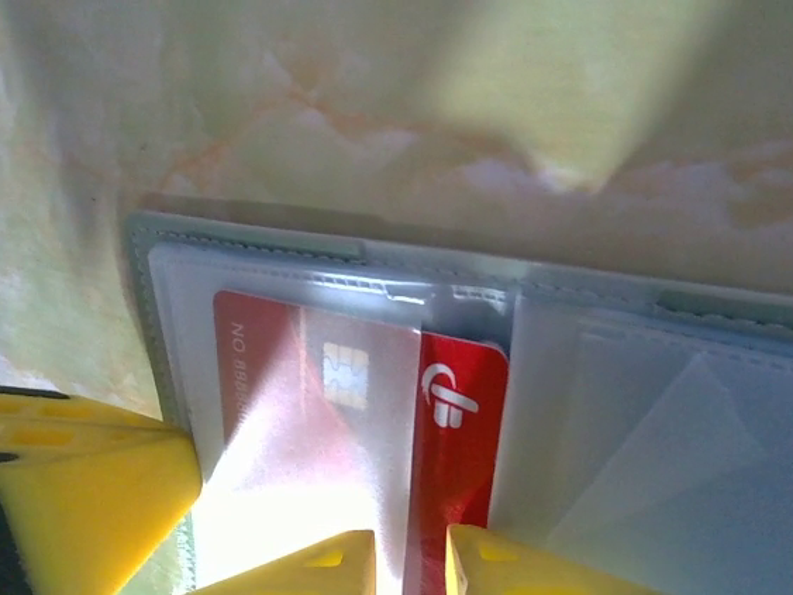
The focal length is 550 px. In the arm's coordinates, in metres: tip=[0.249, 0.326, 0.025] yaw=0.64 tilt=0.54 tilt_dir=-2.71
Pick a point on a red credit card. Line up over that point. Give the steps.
Red credit card: pixel (461, 391)
Where the gripper would land: (429, 532)
Error right in the image ≈ 0.006 m
Error up in the image ≈ 0.029 m
Image right, in the arm's axes = (cos(yaw), sin(yaw)) = (cos(0.64), sin(0.64)) = (0.802, 0.597)
Image up, in the arm's axes = (-sin(yaw), cos(yaw)) = (-0.597, 0.802)
Move = error right * image right + error up * image up = 0.006 * (0.802, 0.597) + 0.029 * (-0.597, 0.802) = (-0.013, 0.027) m
Goal = tip + move = (0.249, 0.326) + (-0.013, 0.027) = (0.236, 0.353) m
Length of the move = sqrt((-0.013)^2 + 0.027^2) = 0.030 m
Lined up before the move (within 0.02 m)? 0.030 >= 0.02, so no
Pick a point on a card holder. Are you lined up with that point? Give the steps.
Card holder: pixel (673, 454)
Where the gripper would land: (429, 532)
Error right in the image ≈ 0.037 m
Error up in the image ≈ 0.024 m
Image right, in the arm's axes = (cos(yaw), sin(yaw)) = (cos(0.64), sin(0.64)) = (0.802, 0.597)
Image up, in the arm's axes = (-sin(yaw), cos(yaw)) = (-0.597, 0.802)
Move = error right * image right + error up * image up = 0.037 * (0.802, 0.597) + 0.024 * (-0.597, 0.802) = (0.015, 0.041) m
Goal = tip + move = (0.249, 0.326) + (0.015, 0.041) = (0.264, 0.367) m
Length of the move = sqrt(0.015^2 + 0.041^2) = 0.044 m
Lined up (within 0.02 m)? 0.044 >= 0.02, so no
